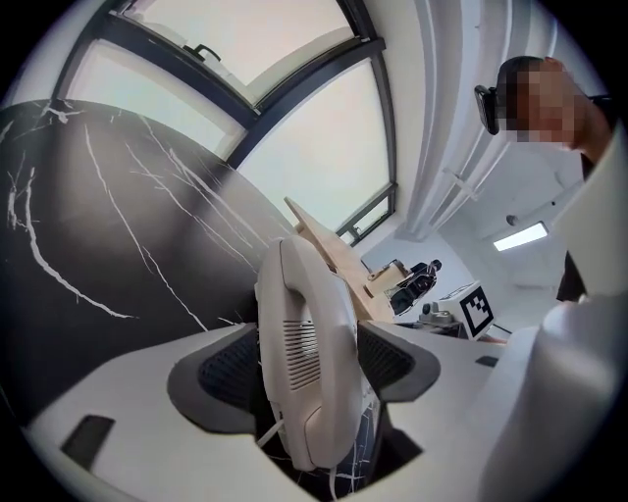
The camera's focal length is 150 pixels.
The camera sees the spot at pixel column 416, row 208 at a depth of 2.20 m.
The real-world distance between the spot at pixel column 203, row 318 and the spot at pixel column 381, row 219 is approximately 2.94 m.
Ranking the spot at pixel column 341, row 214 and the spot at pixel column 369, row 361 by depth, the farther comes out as the spot at pixel column 341, row 214.
